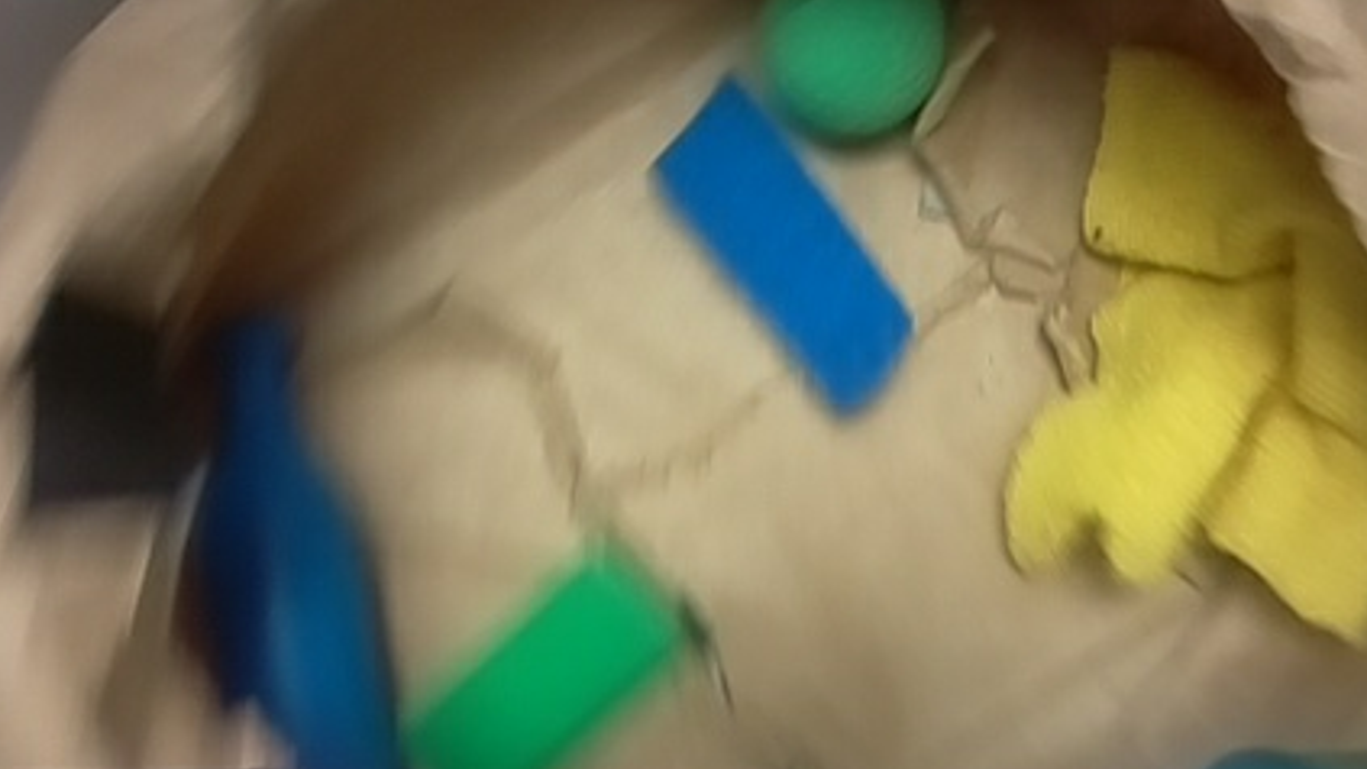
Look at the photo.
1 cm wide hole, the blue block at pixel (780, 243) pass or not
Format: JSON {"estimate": false}
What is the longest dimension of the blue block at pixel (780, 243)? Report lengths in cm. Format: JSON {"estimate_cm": 6.8}
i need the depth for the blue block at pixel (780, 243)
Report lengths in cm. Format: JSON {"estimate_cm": 22.5}
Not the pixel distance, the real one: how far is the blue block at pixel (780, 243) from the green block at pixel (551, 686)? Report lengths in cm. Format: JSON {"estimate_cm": 10.5}
